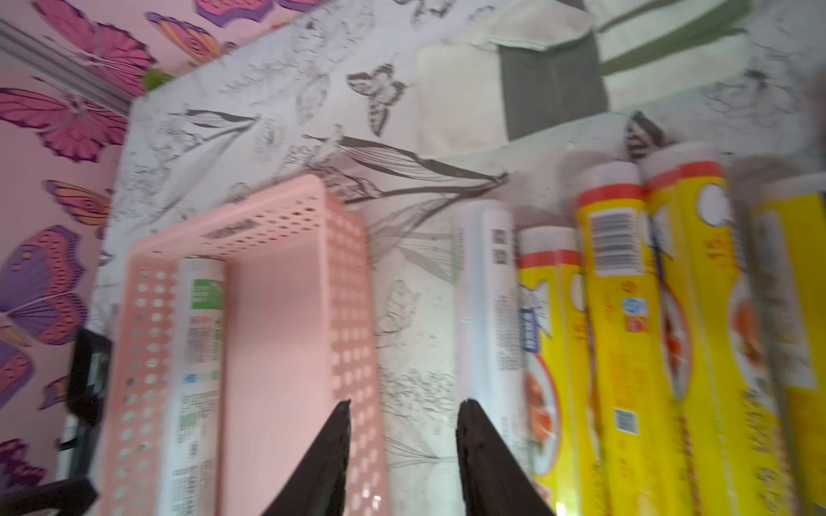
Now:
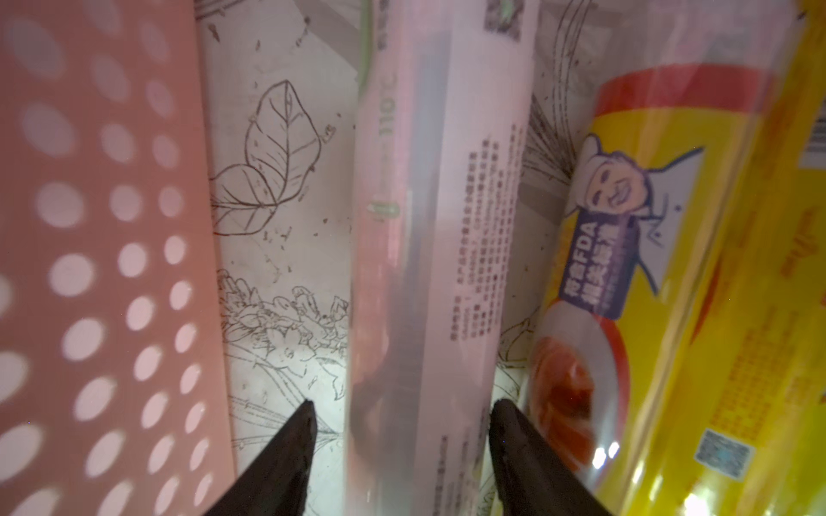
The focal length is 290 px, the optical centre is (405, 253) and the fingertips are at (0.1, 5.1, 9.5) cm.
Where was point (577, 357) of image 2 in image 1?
[533, 375]
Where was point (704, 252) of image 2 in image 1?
[565, 317]
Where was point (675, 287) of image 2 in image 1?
[558, 334]
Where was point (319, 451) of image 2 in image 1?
[431, 472]
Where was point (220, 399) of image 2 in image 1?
[380, 437]
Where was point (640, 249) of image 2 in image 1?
[538, 320]
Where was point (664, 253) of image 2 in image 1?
[547, 320]
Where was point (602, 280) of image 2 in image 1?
[532, 337]
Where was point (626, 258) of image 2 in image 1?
[535, 325]
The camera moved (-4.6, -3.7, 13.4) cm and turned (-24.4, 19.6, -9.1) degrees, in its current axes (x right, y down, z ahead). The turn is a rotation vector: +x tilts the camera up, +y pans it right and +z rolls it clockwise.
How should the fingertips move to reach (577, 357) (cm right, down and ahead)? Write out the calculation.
In image 1: (533, 375)
Lens distortion: small
Without the rotation = (533, 375) rotated by (24.4, -19.6, 9.1) degrees = (412, 249)
Disparity in x = 412 − 577 = -165 px
Pixels from centre = 412 − 405 = 7 px
Depth = (focal length × move right − pixels from centre × move ahead) / disparity = (290 × (-4.6) − 7 × 13.4) / (-165) = (-1334 − 93.8) / (-165) = -1427.8 / (-165) = 8.7 cm
Right of the camera ≈ 5.2 cm
Down from the camera ≈ 2.9 cm
Offset = (right, down, depth) − fingertips = (5.2, 2.9, 8.7) − (0.1, 5.1, 9.5) = (5.1, -2.2, -0.8) cm
Between the fingers? no
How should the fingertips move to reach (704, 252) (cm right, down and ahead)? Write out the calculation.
In image 1: (565, 317)
Lens distortion: small
Without the rotation = (565, 317) rotated by (24.4, -19.6, 9.1) degrees = (449, 205)
Disparity in x = 449 − 704 = -255 px
Pixels from centre = 449 − 405 = 44 px
Depth = (focal length × move right − pixels from centre × move ahead) / disparity = (290 × (-4.6) − 44 × 13.4) / (-255) = (-1334 − 589.6) / (-255) = -1923.6 / (-255) = 7.5 cm
Right of the camera = (x − centre x) × depth / focal length = (704 − 405) × 7.5 / 290 = 7.7 cm
Down from the camera = (y − centre y) × depth / focal length = (252 − 253) × 7.5 / 290 = 0.0 cm
Offset = (right, down, depth) − fingertips = (7.7, 0.0, 7.5) − (0.1, 5.1, 9.5) = (7.6, -5.1, -2.0) cm
Between the fingers? no
